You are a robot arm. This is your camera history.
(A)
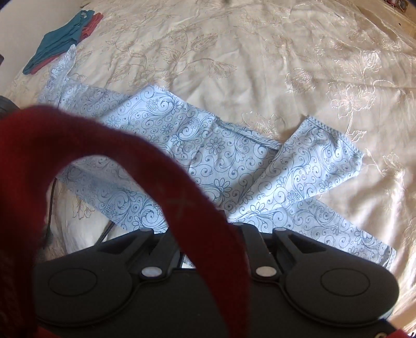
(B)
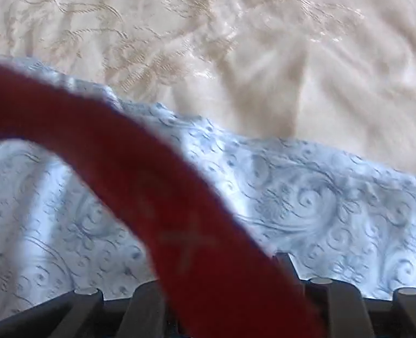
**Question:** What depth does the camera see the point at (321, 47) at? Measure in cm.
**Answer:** 23.9 cm

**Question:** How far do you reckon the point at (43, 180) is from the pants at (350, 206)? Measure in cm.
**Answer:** 15.5 cm

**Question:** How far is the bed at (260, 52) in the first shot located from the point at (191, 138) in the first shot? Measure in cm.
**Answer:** 20.2 cm

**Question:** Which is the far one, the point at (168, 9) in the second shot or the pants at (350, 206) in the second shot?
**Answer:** the point at (168, 9) in the second shot

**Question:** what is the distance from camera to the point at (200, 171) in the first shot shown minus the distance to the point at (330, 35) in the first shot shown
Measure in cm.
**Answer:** -7.4 cm

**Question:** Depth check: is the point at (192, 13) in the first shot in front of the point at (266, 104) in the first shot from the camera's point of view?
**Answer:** no

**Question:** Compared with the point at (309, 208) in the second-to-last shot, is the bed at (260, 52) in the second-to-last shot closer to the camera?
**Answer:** no

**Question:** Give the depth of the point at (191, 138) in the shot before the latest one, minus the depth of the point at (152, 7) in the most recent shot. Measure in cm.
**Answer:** -5.7 cm

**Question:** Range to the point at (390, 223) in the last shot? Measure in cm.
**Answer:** 16.5 cm

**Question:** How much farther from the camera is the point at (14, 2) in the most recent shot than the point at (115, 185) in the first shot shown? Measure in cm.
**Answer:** 9.5 cm

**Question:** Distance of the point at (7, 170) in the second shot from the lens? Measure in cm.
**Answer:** 21.6 cm

